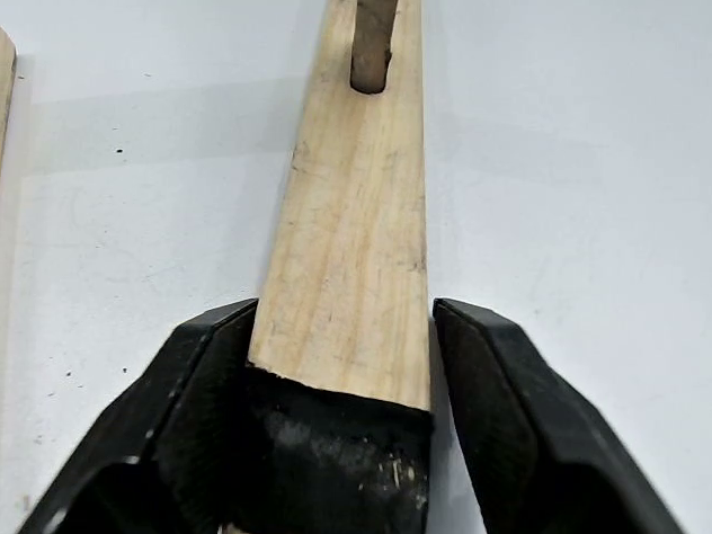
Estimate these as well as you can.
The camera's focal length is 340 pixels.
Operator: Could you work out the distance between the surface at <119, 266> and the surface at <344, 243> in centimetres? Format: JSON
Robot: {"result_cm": 7.2}
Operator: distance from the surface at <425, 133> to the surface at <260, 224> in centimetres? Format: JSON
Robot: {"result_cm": 7.5}
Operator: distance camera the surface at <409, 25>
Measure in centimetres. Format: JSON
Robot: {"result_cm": 14.1}
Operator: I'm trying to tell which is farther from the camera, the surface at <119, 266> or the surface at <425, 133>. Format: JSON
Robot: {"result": "surface at <425, 133>"}
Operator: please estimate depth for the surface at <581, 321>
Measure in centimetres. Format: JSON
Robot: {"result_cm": 10.8}
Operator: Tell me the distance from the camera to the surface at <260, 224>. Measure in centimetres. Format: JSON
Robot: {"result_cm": 11.8}
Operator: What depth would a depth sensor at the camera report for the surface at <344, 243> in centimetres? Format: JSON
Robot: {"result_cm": 9.3}
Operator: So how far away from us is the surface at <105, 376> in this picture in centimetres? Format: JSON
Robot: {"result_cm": 9.2}
